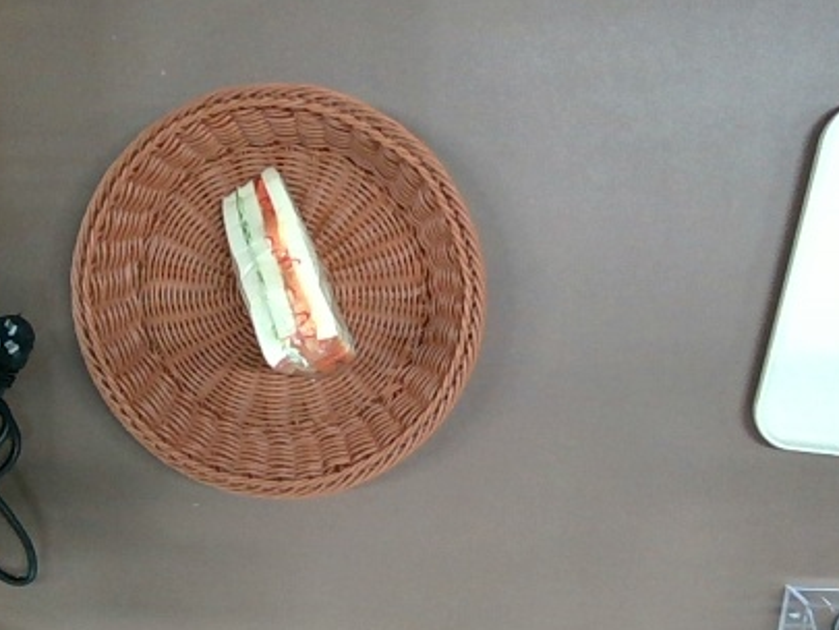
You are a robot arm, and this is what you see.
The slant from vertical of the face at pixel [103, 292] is 41 deg.
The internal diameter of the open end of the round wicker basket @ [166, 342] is 0.274m.
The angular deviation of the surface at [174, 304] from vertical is 88 deg.
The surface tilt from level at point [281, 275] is 38 deg.
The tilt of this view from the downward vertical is 8 deg.
